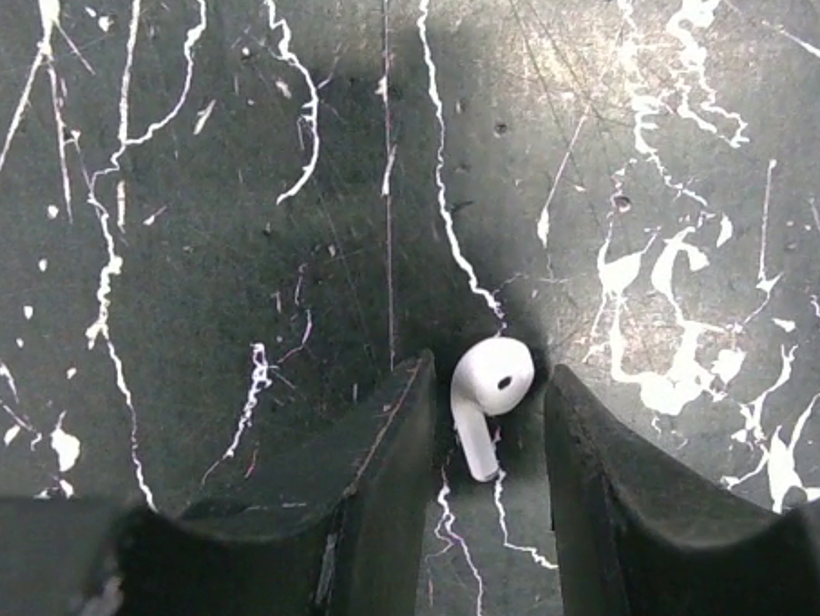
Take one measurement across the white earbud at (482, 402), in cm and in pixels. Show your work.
Real size ~ 2.7 cm
Endpoints: (464, 451), (508, 338)
Apparent size = sqrt((508 - 464)**2 + (451 - 338)**2) = 121 px
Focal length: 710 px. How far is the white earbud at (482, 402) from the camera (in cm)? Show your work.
Depth = focal length * real size / apparent size = 710 * 2.7 / 121 = 15.8 cm
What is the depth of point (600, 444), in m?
0.094
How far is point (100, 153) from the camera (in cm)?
13.7
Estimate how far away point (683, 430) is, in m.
0.164
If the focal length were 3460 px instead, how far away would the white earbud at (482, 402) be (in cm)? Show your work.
Depth = focal length * real size / apparent size = 3460 * 2.7 / 121 = 77.2 cm
